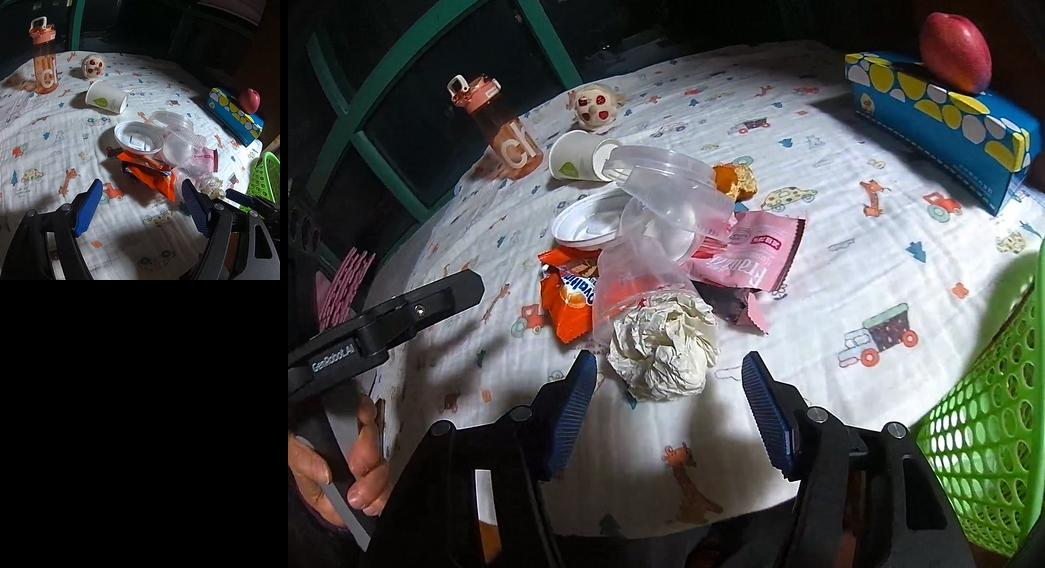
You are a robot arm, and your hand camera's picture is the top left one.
The distance of the orange wrapper at [152, 172] from the surface at [160, 221] is about 8 cm.
The distance between the lens and the surface at [138, 242] is 15 cm.
From the lens, the orange wrapper at [152, 172] is about 19 cm away.
Along the camera's viewing axis, the surface at [244, 162] is 29 cm out.
